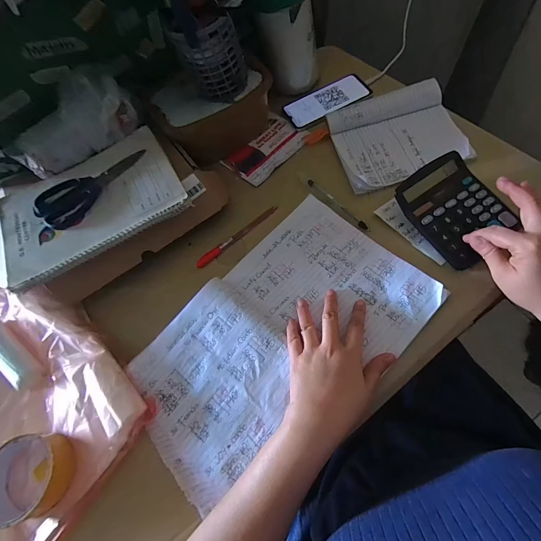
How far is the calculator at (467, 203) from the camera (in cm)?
42.4
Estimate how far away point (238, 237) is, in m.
0.47
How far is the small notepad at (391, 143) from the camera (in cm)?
50.1
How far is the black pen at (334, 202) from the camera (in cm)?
47.8
